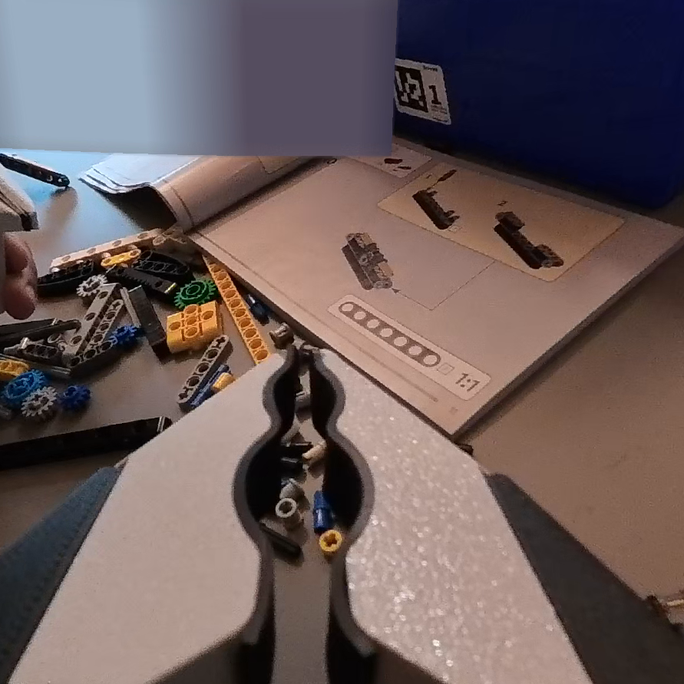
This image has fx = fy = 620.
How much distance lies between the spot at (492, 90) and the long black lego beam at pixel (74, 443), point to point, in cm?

approx 23.5 cm

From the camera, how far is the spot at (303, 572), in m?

Its depth is about 0.185 m.

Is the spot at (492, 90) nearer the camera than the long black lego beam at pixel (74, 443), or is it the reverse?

The closer one is the long black lego beam at pixel (74, 443).

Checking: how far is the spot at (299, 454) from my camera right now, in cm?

About 21.5 cm.

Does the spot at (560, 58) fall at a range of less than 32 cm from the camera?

yes

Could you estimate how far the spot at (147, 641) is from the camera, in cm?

I'd estimate 6.5 cm.

